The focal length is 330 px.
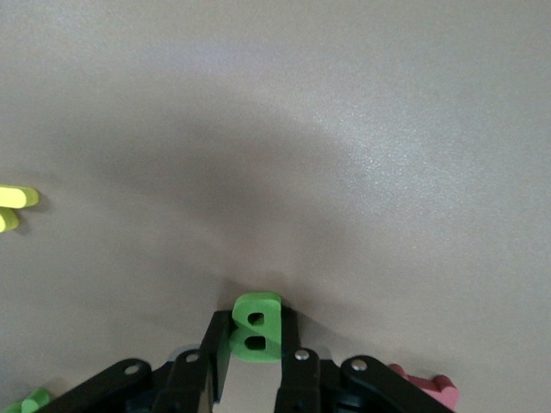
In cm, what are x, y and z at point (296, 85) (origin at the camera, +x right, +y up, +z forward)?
(0.8, 5.0, 13.7)

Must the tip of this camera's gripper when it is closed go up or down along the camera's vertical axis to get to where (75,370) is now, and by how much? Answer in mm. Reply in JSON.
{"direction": "down", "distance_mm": 21}

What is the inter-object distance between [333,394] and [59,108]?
0.511 feet

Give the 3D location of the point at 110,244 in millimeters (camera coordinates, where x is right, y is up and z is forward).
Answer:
(-76, -17, 152)

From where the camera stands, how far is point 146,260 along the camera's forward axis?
152 millimetres

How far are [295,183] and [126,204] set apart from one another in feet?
0.25

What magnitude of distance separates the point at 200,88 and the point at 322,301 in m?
0.11

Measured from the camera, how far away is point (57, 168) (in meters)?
0.15

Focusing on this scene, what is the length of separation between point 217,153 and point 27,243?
9.9 cm

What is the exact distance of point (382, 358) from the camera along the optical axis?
15.6cm

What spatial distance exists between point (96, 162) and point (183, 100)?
48mm

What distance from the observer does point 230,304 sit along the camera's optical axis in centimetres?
15.4

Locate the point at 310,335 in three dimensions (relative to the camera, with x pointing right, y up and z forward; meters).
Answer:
(0.015, -0.060, 0.155)

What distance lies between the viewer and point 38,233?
15.2cm

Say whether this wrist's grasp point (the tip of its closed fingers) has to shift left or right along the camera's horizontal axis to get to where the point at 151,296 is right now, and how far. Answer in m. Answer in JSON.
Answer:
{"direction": "left", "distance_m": 0.048}

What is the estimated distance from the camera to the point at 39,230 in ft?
0.50

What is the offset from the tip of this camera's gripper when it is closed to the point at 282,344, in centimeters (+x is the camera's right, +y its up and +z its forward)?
(1.3, 0.7, -3.7)

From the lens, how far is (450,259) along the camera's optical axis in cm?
14.7

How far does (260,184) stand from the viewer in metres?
0.14

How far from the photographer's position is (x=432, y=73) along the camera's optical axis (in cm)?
13.4

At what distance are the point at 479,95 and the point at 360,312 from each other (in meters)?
0.11

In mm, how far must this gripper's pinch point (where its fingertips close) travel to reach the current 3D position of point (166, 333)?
42

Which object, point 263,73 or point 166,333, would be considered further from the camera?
point 166,333

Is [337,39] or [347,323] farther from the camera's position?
[347,323]
